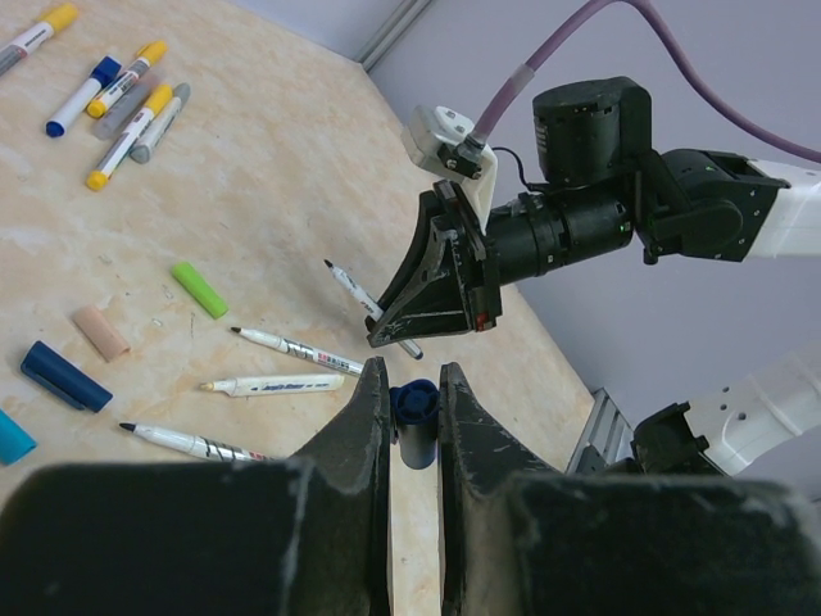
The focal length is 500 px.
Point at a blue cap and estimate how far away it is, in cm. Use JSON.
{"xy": [44, 366], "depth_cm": 22.7}
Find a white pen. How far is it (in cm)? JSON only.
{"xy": [298, 384], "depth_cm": 33.8}
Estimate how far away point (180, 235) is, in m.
0.345
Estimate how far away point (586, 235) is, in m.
0.349
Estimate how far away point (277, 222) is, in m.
0.439
